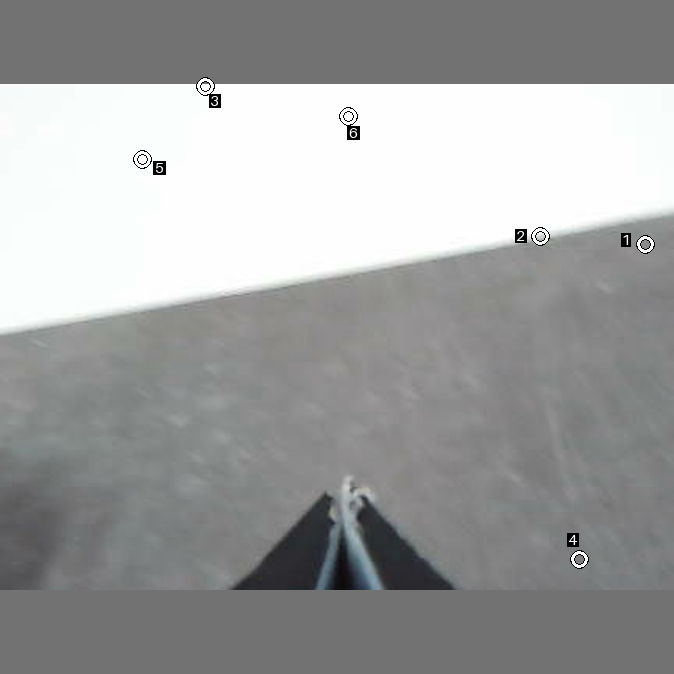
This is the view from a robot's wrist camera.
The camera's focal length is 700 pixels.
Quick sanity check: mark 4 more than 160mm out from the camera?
Yes
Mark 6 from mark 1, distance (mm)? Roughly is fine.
Roughly 325mm
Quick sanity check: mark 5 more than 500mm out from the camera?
Yes
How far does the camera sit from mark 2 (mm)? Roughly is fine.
Roughly 774mm
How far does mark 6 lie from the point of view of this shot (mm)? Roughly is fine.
Roughly 710mm
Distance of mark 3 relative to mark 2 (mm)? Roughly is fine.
Roughly 381mm
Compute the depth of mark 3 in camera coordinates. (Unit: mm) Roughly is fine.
Roughly 691mm
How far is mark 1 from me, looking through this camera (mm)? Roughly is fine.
Roughly 715mm
